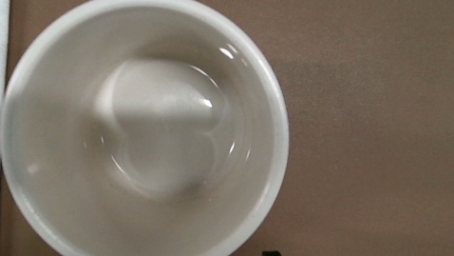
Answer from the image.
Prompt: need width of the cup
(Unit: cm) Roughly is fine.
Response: 10 cm

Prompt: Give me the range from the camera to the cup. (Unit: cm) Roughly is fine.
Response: 20 cm

